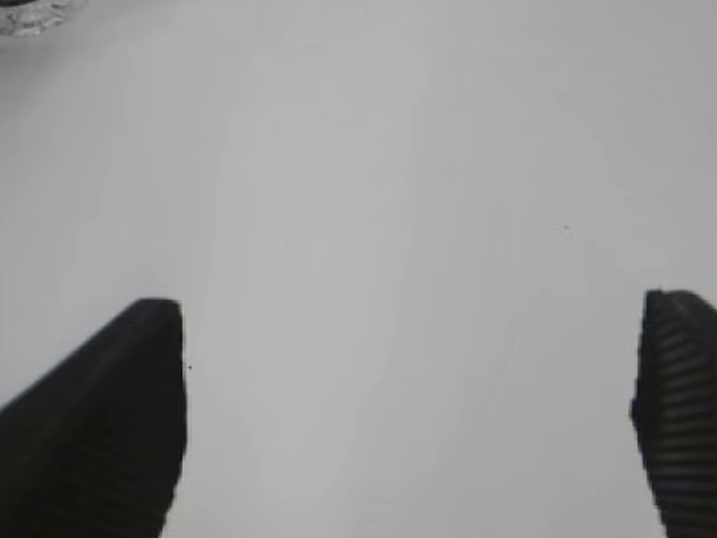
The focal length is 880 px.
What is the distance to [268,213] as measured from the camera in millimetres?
405

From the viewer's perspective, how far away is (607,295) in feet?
1.27

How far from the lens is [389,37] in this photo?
462mm

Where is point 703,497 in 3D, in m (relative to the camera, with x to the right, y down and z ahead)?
(0.039, 0.026, 0.101)

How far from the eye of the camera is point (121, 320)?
0.367 ft

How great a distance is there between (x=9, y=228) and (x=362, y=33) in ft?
0.64

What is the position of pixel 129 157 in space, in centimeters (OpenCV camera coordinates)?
(-10.6, -5.2, 41.9)

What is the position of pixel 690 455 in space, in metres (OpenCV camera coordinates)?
(0.038, 0.022, 0.103)

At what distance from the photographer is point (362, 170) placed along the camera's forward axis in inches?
16.45

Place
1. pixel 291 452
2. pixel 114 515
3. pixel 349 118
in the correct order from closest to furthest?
pixel 114 515 < pixel 291 452 < pixel 349 118

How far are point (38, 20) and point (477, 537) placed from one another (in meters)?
0.32

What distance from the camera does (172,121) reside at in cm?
43.0

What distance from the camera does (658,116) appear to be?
0.44 m

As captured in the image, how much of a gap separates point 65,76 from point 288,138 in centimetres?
11.5

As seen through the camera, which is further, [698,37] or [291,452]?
[698,37]

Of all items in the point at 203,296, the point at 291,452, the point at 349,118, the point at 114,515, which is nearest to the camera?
the point at 114,515

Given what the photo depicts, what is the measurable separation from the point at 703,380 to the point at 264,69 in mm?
379

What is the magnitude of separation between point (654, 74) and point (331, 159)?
180 millimetres

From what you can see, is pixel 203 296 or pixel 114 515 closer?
pixel 114 515

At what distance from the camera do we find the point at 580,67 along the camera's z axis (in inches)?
17.87

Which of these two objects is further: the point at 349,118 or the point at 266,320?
the point at 349,118

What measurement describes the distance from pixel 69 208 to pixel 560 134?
233mm

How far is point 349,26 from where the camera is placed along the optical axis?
466 millimetres
